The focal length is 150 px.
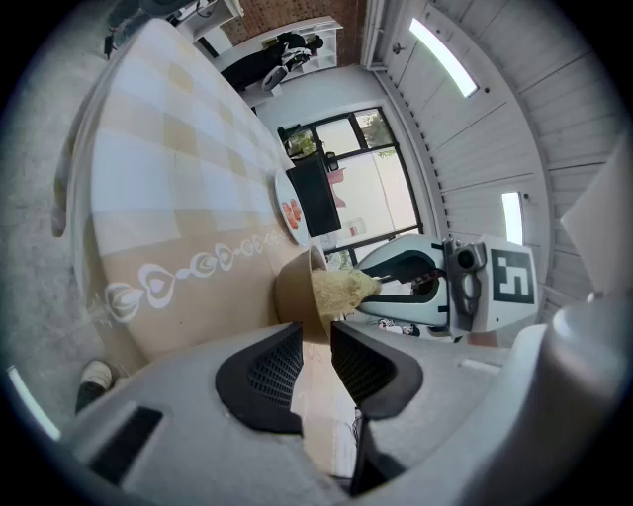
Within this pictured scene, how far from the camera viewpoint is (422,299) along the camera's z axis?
0.426 ft

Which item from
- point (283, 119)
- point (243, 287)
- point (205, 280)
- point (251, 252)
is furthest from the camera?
point (283, 119)

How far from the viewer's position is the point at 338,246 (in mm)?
2939

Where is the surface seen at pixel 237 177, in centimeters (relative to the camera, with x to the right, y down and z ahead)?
(-8.1, -7.4, 13.5)

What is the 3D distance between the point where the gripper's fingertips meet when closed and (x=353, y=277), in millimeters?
43

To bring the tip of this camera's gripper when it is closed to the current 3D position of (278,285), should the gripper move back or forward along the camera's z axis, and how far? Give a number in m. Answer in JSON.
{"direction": "forward", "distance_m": 0.027}

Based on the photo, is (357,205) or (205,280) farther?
(357,205)

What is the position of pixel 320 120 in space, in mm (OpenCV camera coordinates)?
(85, -2626, 2464)

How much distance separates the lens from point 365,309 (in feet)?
0.457

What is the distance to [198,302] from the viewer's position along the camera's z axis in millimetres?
67

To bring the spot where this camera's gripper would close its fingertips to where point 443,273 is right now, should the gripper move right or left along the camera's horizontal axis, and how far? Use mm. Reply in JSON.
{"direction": "right", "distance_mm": 132}

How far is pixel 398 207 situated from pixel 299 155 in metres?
2.068

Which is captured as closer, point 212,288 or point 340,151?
point 212,288

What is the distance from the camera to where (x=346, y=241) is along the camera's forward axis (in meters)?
2.907

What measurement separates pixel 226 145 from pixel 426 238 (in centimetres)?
24.1

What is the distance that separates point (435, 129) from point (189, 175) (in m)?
3.140

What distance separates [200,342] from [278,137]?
325.5cm

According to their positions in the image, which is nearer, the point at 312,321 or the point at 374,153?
the point at 312,321

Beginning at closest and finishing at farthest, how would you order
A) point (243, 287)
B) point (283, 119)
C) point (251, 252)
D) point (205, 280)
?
point (205, 280) < point (243, 287) < point (251, 252) < point (283, 119)

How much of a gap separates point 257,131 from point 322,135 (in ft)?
10.272

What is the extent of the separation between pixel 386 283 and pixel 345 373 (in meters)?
3.273

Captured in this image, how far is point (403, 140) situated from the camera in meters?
2.219

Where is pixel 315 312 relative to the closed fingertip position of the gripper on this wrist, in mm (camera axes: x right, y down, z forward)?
(-9, -3, 4)

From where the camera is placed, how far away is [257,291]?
124 millimetres

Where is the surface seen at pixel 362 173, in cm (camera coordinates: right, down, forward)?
(88.0, -147.1, 263.3)

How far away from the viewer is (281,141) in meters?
2.458

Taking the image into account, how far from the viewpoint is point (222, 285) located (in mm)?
88
